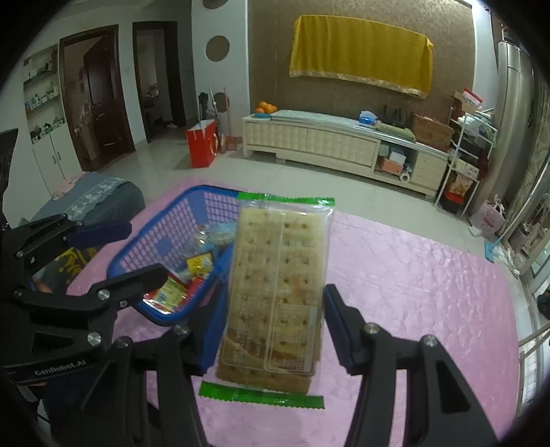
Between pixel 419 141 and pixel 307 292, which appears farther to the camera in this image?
pixel 419 141

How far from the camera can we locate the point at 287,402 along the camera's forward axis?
0.08 metres

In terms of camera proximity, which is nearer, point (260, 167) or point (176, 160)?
point (260, 167)

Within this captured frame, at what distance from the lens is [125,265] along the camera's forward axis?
273 mm

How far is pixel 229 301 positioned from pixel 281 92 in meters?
2.02

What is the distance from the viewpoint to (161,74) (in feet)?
8.06

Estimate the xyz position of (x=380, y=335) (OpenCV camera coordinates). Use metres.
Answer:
(0.041, 0.040, 0.068)

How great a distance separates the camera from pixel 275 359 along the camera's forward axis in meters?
0.09

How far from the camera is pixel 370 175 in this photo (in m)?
1.48

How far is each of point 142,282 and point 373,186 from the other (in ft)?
5.39

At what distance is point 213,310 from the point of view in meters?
0.09

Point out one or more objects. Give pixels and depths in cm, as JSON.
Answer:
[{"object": "pink cloth", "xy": [413, 275], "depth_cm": 38.2}, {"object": "cracker pack", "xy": [275, 292], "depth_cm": 10.8}]

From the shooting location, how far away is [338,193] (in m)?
1.39

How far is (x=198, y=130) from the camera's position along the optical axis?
145.4 centimetres

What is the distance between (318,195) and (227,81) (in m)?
1.49

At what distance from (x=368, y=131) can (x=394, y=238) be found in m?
1.15

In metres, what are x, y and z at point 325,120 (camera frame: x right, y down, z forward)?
(0.370, -0.855, 1.394)

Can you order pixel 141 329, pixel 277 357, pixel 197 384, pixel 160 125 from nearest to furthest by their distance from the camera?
1. pixel 277 357
2. pixel 197 384
3. pixel 141 329
4. pixel 160 125
